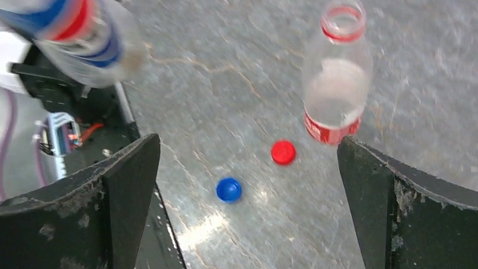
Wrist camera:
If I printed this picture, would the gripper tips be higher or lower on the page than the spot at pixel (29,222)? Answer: Higher.
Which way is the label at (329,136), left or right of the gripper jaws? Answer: Right.
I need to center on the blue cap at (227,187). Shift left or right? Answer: Left.
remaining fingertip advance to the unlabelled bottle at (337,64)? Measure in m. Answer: 0.104 m.
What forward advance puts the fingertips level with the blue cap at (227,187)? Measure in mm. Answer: 89 mm.
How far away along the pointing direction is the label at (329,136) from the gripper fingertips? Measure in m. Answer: 0.107 m.
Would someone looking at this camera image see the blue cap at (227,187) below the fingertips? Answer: Yes.
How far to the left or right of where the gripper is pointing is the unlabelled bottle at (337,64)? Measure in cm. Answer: Right by 7.3 cm.
